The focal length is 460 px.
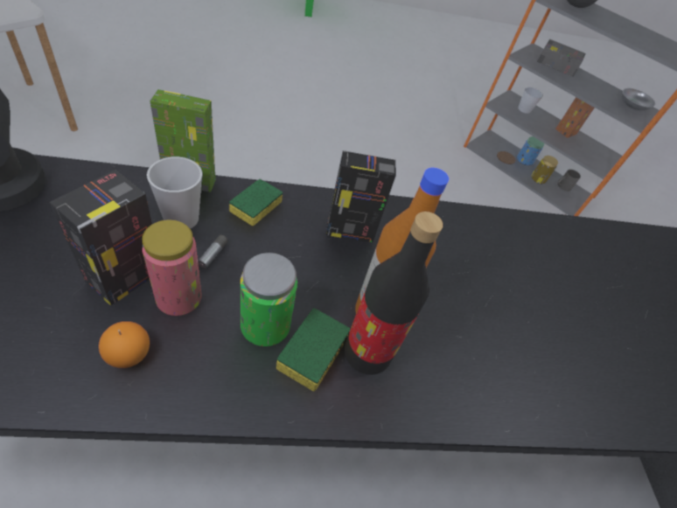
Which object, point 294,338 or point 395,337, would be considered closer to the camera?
point 395,337

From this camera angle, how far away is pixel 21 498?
1.060 m

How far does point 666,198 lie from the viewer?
224.9 cm

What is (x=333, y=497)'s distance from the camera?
1.169 metres

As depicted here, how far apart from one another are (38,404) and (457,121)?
2.224m

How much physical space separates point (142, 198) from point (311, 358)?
319 mm

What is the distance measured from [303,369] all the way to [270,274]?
146mm

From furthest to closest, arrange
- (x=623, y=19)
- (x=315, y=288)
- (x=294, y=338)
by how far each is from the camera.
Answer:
(x=623, y=19) > (x=315, y=288) > (x=294, y=338)

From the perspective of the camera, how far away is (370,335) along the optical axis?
608mm

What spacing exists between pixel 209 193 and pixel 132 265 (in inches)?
9.48

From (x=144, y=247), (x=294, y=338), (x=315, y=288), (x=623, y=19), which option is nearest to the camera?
(x=144, y=247)

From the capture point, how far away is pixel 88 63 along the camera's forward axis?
84.76 inches

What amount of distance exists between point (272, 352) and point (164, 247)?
223 millimetres

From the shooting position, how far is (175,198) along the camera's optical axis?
727mm

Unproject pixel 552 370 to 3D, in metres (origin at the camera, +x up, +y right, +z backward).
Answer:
(-0.191, 0.351, -0.747)

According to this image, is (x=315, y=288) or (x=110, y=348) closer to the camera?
(x=110, y=348)

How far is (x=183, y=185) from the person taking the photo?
80.0 centimetres

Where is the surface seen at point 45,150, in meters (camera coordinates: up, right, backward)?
(0.396, -1.128, -1.756)

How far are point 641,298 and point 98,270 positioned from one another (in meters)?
0.955

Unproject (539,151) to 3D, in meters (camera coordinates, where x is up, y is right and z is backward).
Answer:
(0.481, 0.944, -2.137)

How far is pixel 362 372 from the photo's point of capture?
687 millimetres

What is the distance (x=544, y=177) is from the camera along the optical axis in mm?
2089

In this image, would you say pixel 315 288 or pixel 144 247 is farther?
pixel 315 288
